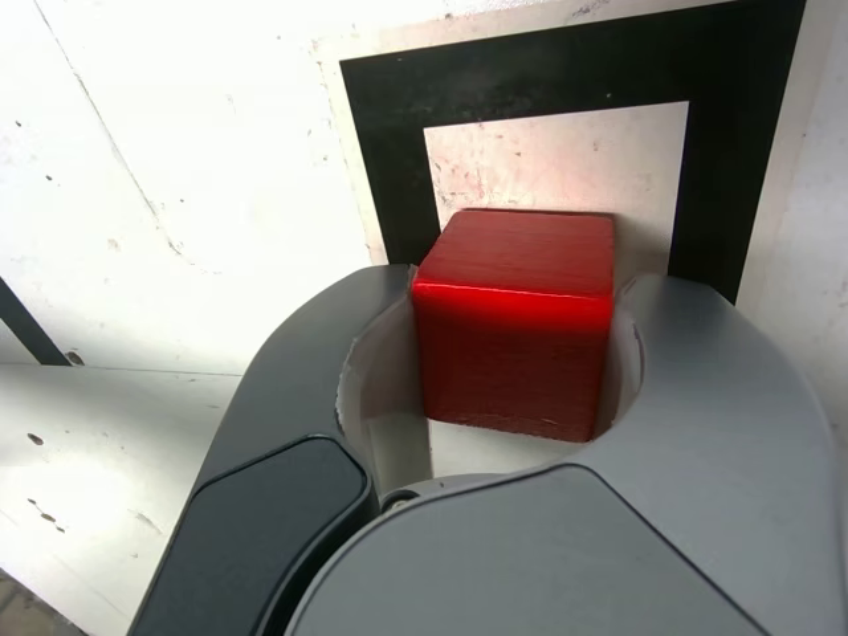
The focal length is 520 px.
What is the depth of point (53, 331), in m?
0.23
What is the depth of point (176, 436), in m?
0.26
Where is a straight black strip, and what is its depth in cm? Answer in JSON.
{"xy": [36, 341], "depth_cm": 23.4}
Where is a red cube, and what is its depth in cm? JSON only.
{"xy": [513, 285], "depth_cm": 10.4}
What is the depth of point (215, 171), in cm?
15.4
